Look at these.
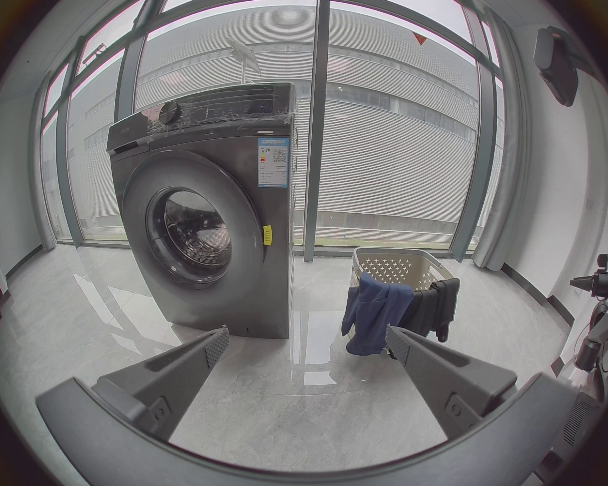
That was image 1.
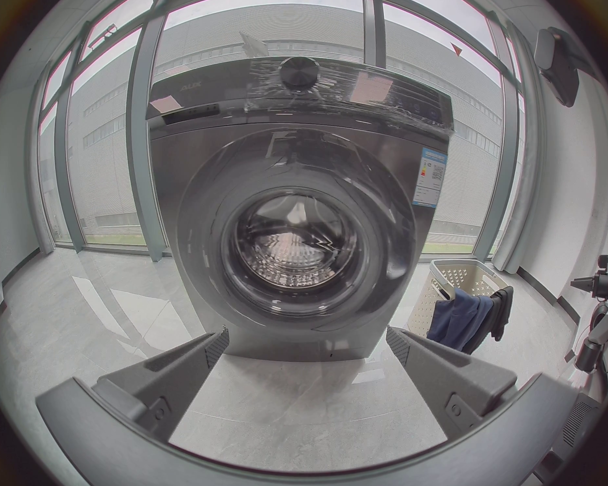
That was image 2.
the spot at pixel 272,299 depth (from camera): 42.3 centimeters
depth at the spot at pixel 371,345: 50.8 centimeters
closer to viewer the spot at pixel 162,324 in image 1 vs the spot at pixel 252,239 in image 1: The spot at pixel 252,239 in image 1
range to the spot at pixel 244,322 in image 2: 40.1 centimeters
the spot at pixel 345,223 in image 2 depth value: 31.9 centimeters
